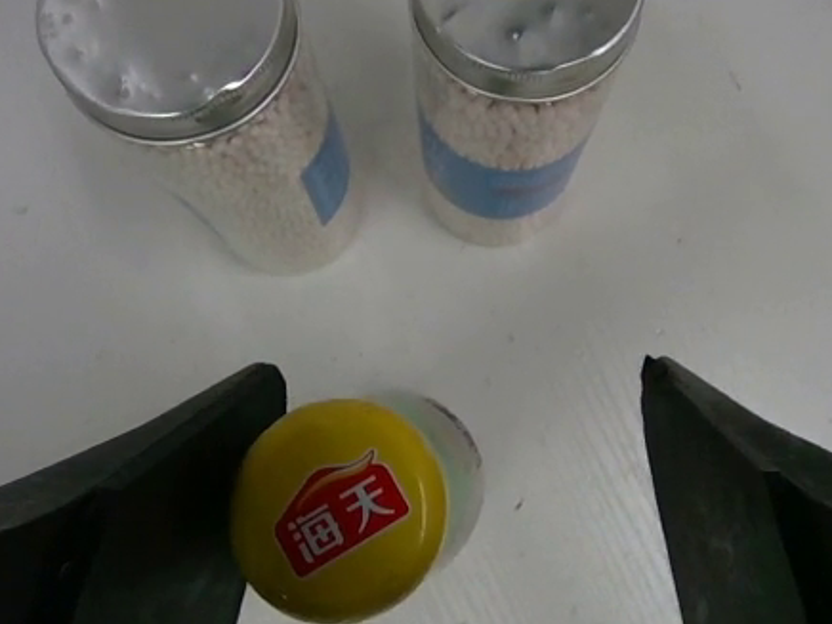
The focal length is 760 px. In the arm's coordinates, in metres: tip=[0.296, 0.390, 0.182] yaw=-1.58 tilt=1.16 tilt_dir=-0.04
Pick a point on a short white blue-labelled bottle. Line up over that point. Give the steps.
Short white blue-labelled bottle: pixel (168, 27)
Where the gripper would land: (446, 440)
Gap right in the image: about -0.067 m
Gap up in the image: about 0.079 m
Image right, in the arm's axes = (cos(yaw), sin(yaw)) = (cos(-1.58), sin(-1.58)) = (-0.009, -1.000)
Image up, in the arm's axes = (-sin(yaw), cos(yaw)) = (1.000, -0.009)
Move = gap right * image right + gap up * image up = -0.067 * (-0.009, -1.000) + 0.079 * (1.000, -0.009) = (0.080, 0.066) m
Target = tip + move = (0.296, 0.390) + (0.080, 0.066) = (0.376, 0.456) m
Length of the move = sqrt(0.080^2 + 0.066^2) = 0.104 m
Already lined up (within 0.02 m)? 0.104 >= 0.02, so no
